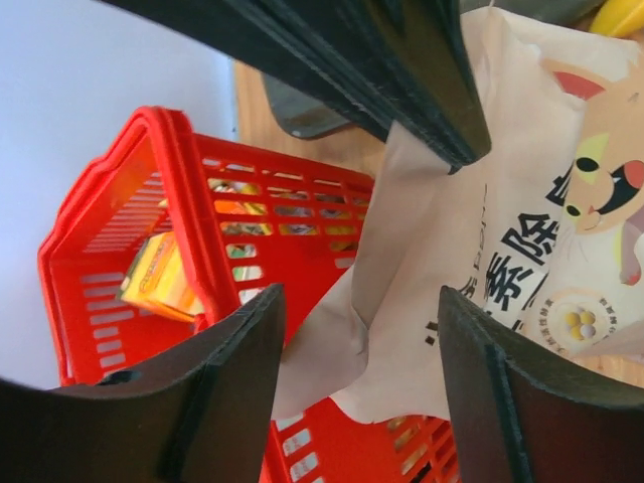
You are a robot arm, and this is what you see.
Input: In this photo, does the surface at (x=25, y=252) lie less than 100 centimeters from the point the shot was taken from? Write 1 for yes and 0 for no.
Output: 1
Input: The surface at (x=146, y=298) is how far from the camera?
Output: 40.3 centimeters
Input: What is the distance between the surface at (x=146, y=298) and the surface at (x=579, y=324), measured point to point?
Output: 34.6 centimeters
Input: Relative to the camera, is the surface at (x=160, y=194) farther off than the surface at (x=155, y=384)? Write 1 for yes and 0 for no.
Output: 1
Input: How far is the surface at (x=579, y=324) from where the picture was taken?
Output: 21.4 centimeters
